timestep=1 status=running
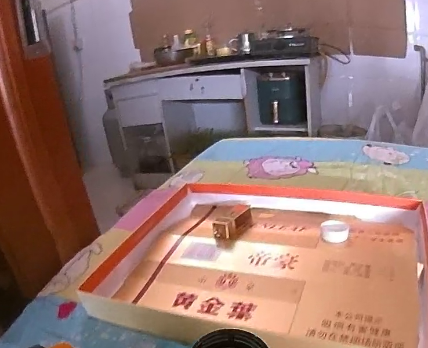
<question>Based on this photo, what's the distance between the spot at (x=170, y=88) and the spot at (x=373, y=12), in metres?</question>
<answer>About 1.3 m</answer>
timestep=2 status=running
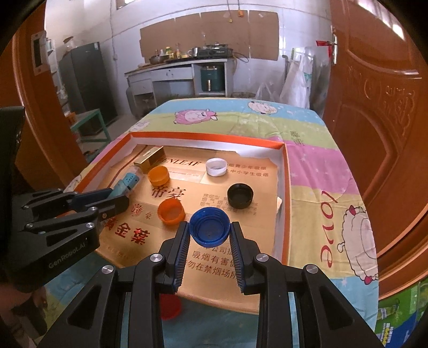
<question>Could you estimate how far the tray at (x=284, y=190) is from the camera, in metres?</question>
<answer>About 0.2 m</answer>
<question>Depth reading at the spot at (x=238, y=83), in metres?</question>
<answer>About 1.7 m</answer>
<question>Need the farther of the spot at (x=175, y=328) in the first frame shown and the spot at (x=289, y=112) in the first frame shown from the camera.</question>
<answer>The spot at (x=289, y=112) in the first frame shown</answer>
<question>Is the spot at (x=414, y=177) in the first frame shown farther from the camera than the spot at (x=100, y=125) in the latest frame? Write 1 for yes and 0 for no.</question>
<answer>0</answer>
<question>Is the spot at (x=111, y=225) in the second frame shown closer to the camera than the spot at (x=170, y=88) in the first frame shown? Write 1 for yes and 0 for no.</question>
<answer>1</answer>
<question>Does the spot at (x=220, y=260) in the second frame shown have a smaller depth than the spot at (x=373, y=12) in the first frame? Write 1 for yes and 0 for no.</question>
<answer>1</answer>
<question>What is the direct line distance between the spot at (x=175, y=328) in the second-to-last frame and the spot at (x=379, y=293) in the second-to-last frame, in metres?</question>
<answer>About 0.2 m</answer>
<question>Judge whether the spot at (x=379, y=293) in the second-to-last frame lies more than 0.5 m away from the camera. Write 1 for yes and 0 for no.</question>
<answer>0</answer>
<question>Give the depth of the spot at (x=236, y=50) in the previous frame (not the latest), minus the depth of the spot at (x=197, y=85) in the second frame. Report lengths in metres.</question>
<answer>0.7 m</answer>
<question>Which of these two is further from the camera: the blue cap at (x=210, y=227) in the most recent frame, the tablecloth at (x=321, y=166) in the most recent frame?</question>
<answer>The tablecloth</answer>
